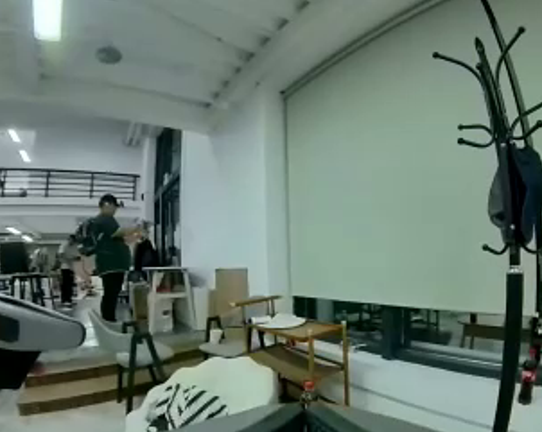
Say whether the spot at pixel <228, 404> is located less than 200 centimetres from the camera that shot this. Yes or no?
Yes.
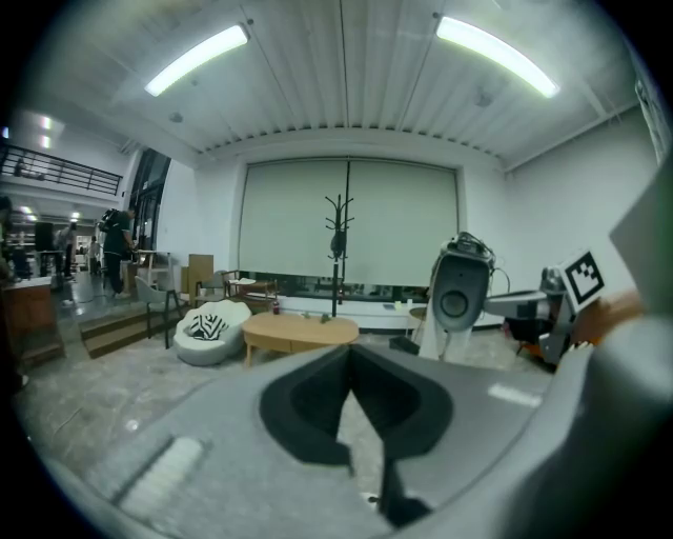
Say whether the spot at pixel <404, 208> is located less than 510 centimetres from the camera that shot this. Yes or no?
Yes.
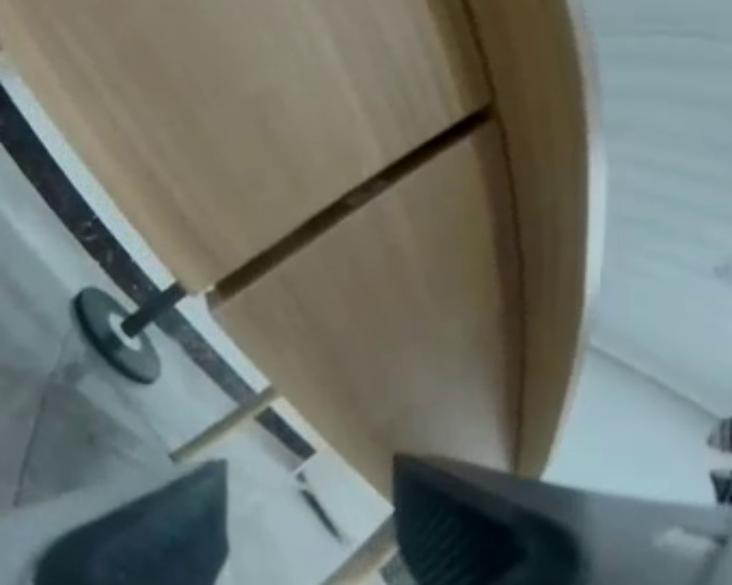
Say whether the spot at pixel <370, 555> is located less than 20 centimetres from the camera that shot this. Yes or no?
No.
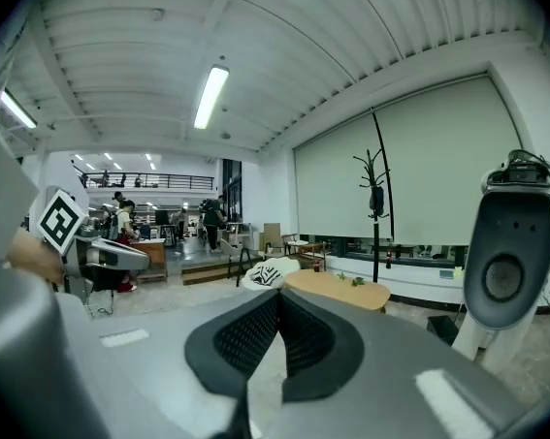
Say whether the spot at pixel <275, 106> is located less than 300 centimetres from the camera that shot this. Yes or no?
Yes.
